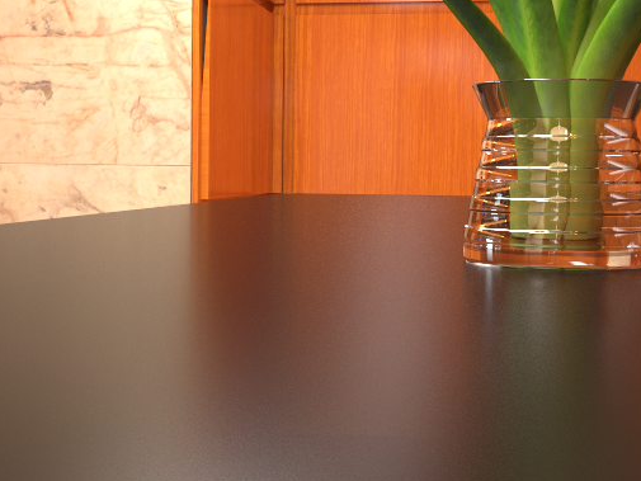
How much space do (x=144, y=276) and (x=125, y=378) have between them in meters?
0.26

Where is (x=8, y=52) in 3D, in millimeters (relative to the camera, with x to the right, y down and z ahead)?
(-1050, -632, 3752)

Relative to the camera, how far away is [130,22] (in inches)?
145

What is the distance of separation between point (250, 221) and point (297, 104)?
3704 millimetres

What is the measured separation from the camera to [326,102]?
15.5ft

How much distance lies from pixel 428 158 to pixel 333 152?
40cm

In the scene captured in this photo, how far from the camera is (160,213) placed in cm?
122

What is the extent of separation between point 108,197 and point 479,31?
323 cm

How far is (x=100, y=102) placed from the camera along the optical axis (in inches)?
146

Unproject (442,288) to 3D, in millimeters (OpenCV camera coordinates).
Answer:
(53, 21, 495)

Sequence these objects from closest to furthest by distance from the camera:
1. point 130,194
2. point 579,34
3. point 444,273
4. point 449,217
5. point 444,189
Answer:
point 444,273 → point 579,34 → point 449,217 → point 130,194 → point 444,189

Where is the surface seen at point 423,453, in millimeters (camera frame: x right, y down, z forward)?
(19, 39, 208)

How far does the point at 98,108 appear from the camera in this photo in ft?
12.2

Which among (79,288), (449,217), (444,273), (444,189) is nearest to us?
(79,288)

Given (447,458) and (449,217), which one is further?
(449,217)

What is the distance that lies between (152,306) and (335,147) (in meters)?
4.33

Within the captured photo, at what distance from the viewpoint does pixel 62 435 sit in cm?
22

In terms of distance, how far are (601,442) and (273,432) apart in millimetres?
64

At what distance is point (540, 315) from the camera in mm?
409

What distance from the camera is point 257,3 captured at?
451cm

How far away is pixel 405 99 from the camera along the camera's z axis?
4.67 metres

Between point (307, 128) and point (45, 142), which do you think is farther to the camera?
point (307, 128)

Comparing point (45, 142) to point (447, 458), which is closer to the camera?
point (447, 458)
